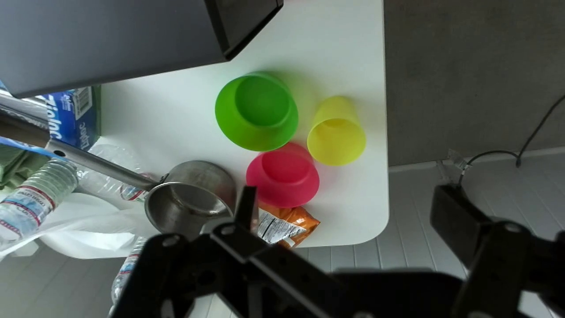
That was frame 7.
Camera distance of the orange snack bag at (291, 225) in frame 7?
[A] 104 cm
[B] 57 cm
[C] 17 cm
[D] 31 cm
B
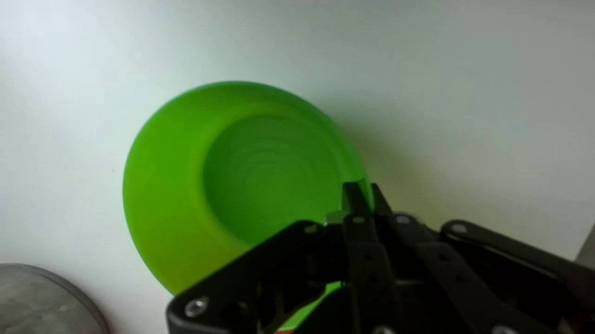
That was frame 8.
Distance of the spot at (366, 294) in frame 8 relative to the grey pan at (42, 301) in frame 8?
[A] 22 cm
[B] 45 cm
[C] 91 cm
A
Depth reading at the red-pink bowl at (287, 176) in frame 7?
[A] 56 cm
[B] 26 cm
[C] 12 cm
A
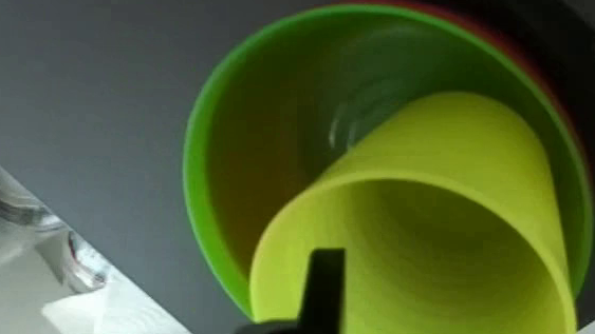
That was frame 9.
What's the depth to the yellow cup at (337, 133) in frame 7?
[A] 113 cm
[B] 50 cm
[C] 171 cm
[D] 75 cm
B
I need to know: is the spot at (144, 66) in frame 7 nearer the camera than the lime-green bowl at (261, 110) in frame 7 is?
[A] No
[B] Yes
B
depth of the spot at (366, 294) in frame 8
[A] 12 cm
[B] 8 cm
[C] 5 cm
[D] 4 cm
B
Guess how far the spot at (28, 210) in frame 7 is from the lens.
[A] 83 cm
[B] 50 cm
B
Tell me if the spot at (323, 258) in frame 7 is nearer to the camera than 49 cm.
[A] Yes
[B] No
B
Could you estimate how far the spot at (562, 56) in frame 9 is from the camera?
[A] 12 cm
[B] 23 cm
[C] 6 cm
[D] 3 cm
B
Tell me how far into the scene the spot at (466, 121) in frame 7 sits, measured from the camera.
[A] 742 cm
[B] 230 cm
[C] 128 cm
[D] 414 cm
C
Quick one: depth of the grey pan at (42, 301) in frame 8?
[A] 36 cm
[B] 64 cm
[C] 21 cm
C
